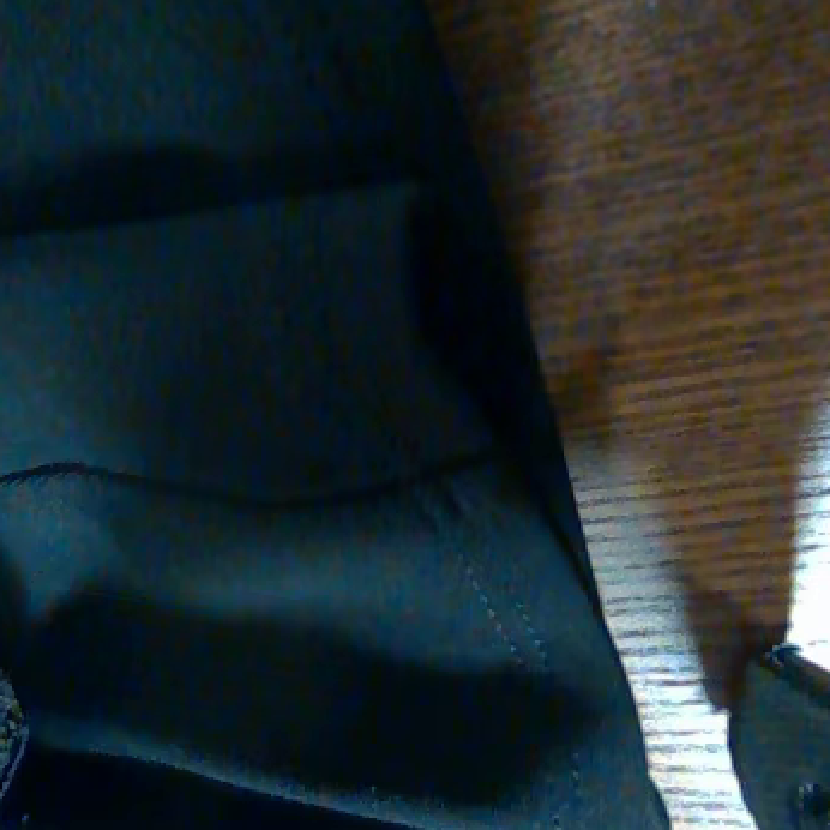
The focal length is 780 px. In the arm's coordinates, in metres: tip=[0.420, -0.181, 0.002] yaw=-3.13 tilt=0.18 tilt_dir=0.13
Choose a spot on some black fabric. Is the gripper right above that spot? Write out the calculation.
Black fabric: at (80, 404)
Going straight down, the gripper lands at: (378, 650)
Gap right in the image ~ -0.037 m
Gap up in the image ~ 0.031 m
Image right, in the arm's axes = (cos(yaw), sin(yaw)) = (cos(-3.13), sin(-3.13)) = (-1.000, -0.012)
Image up, in the arm's axes = (-sin(yaw), cos(yaw)) = (0.012, -1.000)
Move = gap right * image right + gap up * image up = -0.037 * (-1.000, -0.012) + 0.031 * (0.012, -1.000) = (0.037, -0.031) m
Target = tip + move = (0.420, -0.181) + (0.037, -0.031) = (0.457, -0.212) m
Length of the move = sqrt(0.037**2 + (-0.031)**2) = 0.048 m
Lined up (within 0.02 m)? 0.048 >= 0.02, so no
